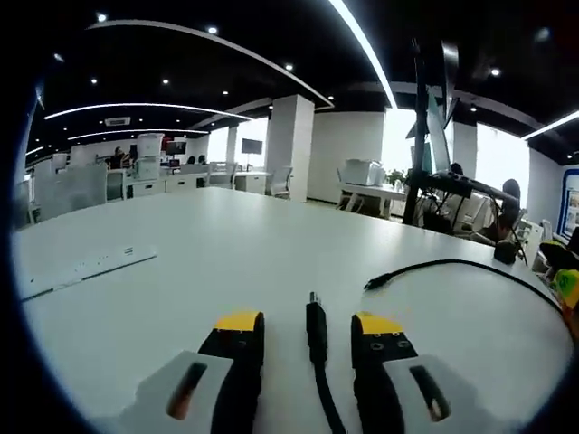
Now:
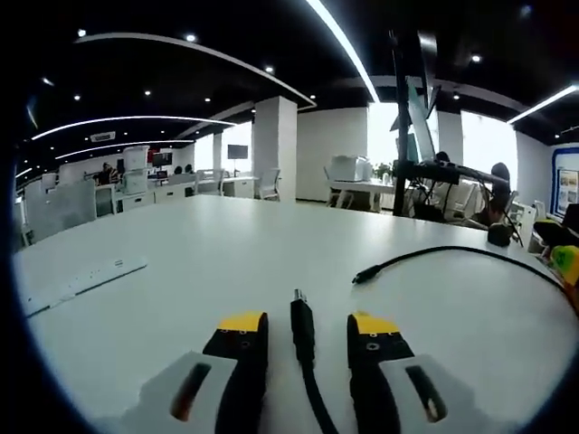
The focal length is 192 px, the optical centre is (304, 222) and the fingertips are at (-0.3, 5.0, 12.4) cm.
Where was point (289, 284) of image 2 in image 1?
[301, 285]
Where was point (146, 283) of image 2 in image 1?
[154, 274]
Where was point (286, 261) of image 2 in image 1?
[298, 262]
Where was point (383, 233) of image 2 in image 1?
[391, 240]
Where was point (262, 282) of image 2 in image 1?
[274, 281]
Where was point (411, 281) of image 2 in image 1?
[418, 291]
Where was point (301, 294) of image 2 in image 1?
[317, 297]
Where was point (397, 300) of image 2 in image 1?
[404, 308]
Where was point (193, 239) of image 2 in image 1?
[204, 231]
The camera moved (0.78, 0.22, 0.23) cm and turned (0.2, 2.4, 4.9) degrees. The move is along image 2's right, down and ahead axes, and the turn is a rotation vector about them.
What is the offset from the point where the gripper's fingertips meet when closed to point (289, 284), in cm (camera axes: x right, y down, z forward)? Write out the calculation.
In image 1: (301, 285)
Lens distortion: small
With the camera's turn undone = (301, 285) rotated by (-0.2, -2.4, -4.9) degrees = (298, 286)
Disparity in x = 298 − 289 = 9 px, too small to triangulate
Depth ≈ 17.2 cm
Right of the camera ≈ -1.5 cm
Down from the camera ≈ 5.8 cm
Offset = (right, down, depth) − fingertips = (-1.5, 5.8, 17.2) − (-0.3, 5.0, 12.4) = (-1.2, 0.8, 4.8) cm
Between the fingers? no
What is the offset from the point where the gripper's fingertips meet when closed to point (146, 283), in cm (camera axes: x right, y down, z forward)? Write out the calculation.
In image 1: (154, 274)
Lens distortion: too large to triangulate
Depth ≈ 14.2 cm
Right of the camera ≈ -16.8 cm
Down from the camera ≈ 6.5 cm
Offset = (right, down, depth) − fingertips = (-16.8, 6.5, 14.2) − (-0.3, 5.0, 12.4) = (-16.5, 1.5, 1.8) cm
Between the fingers? no
